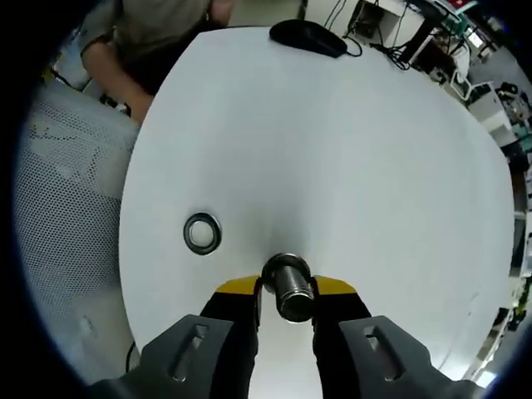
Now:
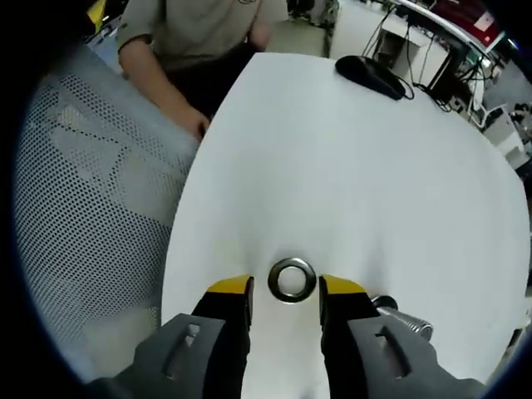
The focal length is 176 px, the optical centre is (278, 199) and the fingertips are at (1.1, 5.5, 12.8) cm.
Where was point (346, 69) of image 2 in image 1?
[280, 34]
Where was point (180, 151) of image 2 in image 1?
[126, 137]
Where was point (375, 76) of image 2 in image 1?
[311, 37]
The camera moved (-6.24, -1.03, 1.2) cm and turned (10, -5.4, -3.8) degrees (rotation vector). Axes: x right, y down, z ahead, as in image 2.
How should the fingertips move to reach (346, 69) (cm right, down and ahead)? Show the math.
In image 1: (280, 34)
Lens distortion: too large to triangulate
Depth ≈ 18.9 cm
Right of the camera ≈ 9.9 cm
Down from the camera ≈ -19.0 cm
Offset = (right, down, depth) - fingertips = (9.9, -19.0, 18.9) - (1.1, 5.5, 12.8) = (8.8, -24.5, 6.1) cm
Is that point where the fingertips would close? no
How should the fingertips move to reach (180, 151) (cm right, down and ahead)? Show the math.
In image 1: (126, 137)
Lens distortion: too large to triangulate
Depth ≈ 15.6 cm
Right of the camera ≈ -10.0 cm
Down from the camera ≈ -5.0 cm
Offset = (right, down, depth) - fingertips = (-10.0, -5.0, 15.6) - (1.1, 5.5, 12.8) = (-11.1, -10.5, 2.8) cm
Is that point where the fingertips would close? no
